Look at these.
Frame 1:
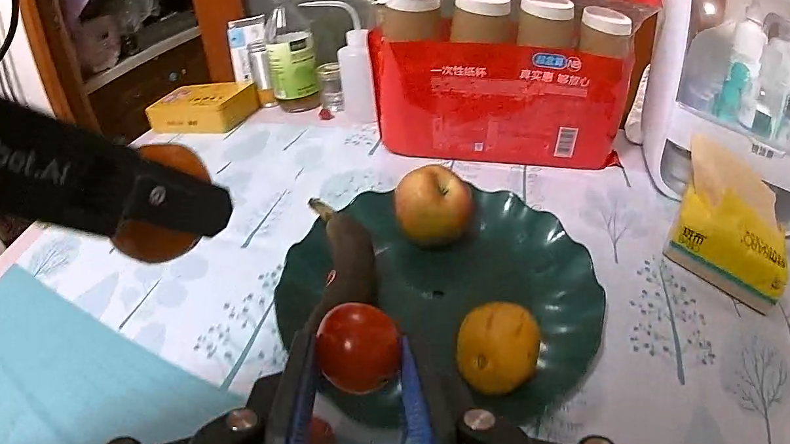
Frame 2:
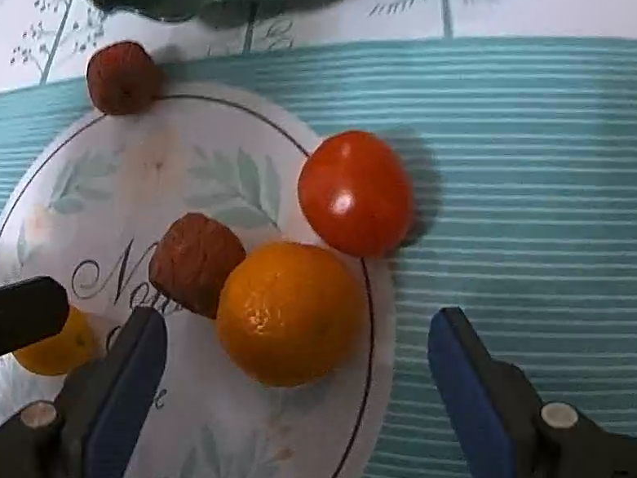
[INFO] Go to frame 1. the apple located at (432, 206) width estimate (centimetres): 6
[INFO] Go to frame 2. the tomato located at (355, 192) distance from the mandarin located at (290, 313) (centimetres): 4
